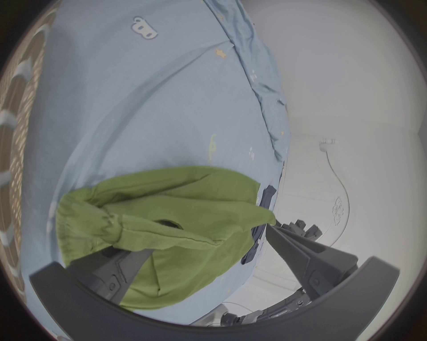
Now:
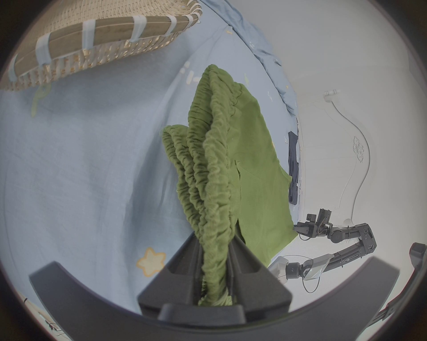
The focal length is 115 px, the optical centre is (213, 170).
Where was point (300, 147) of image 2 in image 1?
[278, 193]
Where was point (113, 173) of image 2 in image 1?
out of view
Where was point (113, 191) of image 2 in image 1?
out of view
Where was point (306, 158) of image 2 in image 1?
[280, 206]
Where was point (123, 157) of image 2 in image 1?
out of view
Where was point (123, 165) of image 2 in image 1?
out of view
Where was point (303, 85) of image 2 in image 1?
[302, 125]
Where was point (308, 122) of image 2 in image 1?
[295, 167]
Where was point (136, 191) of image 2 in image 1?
out of view
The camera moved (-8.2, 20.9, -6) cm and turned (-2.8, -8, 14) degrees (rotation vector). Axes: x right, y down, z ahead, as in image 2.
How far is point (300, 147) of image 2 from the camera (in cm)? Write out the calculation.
Same point in image 1: (278, 193)
Lens distortion: too large to triangulate
Estimated depth ≈ 92.1 cm
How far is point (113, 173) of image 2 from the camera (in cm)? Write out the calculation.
Same point in image 1: out of view, so can't triangulate
Estimated depth ≈ 8.1 cm
